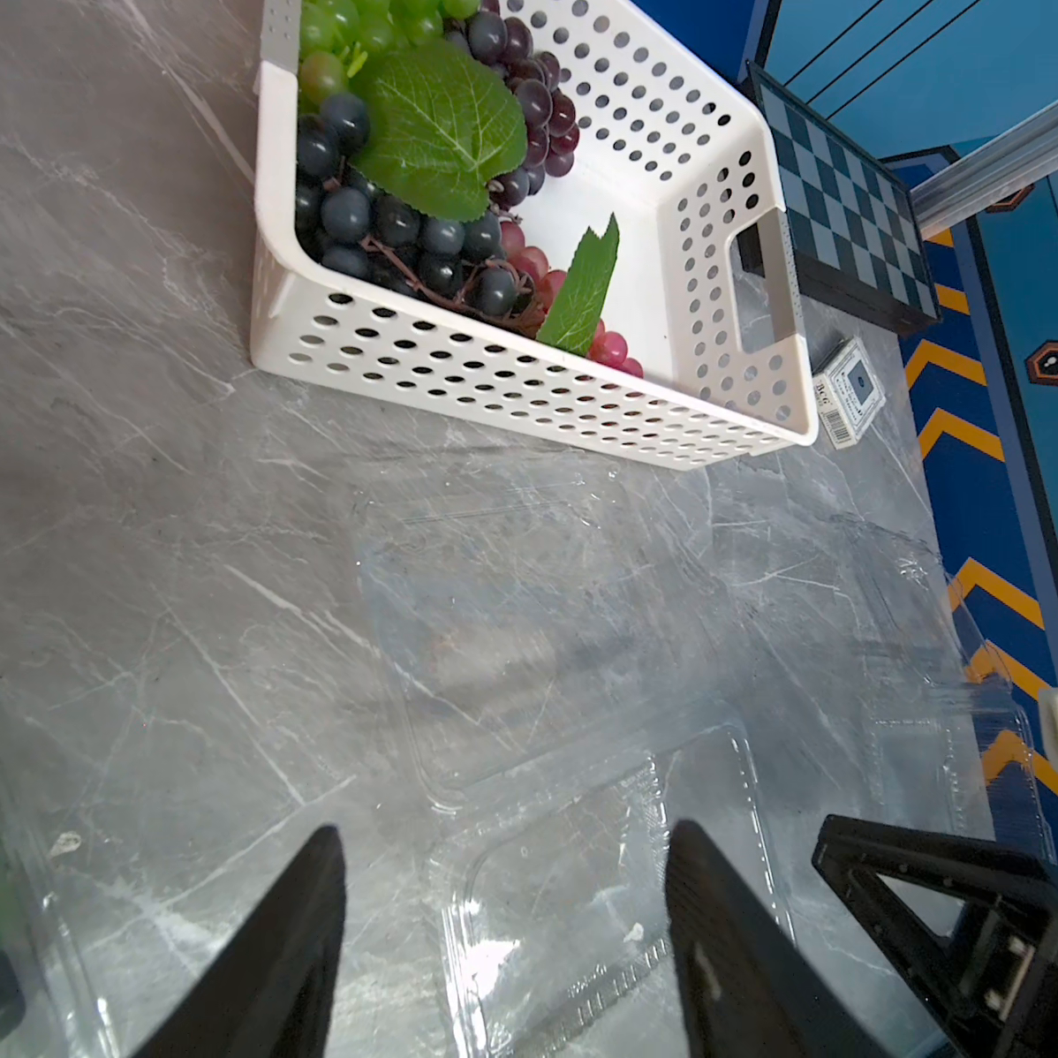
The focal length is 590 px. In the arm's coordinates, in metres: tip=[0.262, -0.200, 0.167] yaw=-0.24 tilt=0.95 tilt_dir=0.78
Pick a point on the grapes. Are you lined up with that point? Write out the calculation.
Grapes: pixel (389, 221)
Spot straight below the gripper: (262, 775)
Gap right in the picture ≈ 0.009 m
Gap up in the picture ≈ 0.186 m
Picture right, in the arm's axes = (cos(yaw), sin(yaw)) = (cos(-0.24), sin(-0.24)) = (0.971, -0.238)
Picture up, in the arm's axes = (-sin(yaw), cos(yaw)) = (0.238, 0.971)
Move = gap right × picture right + gap up × picture up = 0.009 × (0.971, -0.238) + 0.186 × (0.238, 0.971) = (0.053, 0.178) m
New position = tip + move = (0.262, -0.200) + (0.053, 0.178) = (0.315, -0.022) m
Distance to move = √(0.053² + 0.178²) = 0.186 m
Lined up (within 0.02 m)? 0.186 ≥ 0.02, so no
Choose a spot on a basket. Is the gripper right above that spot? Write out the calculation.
Basket: pixel (509, 383)
Spot straight below the gripper: (262, 775)
Gap right in the picture ≈ 0.070 m
Gap up in the picture ≈ 0.145 m
Picture right, in the arm's axes = (cos(yaw), sin(yaw)) = (cos(-0.24), sin(-0.24)) = (0.971, -0.238)
Picture up, in the arm's axes = (-sin(yaw), cos(yaw)) = (0.238, 0.971)
Move = gap right × picture right + gap up × picture up = 0.070 × (0.971, -0.238) + 0.145 × (0.238, 0.971) = (0.102, 0.124) m
New position = tip + move = (0.262, -0.200) + (0.102, 0.124) = (0.364, -0.076) m
Distance to move = √(0.102² + 0.124²) = 0.161 m
Lined up (within 0.02 m)? 0.161 ≥ 0.02, so no
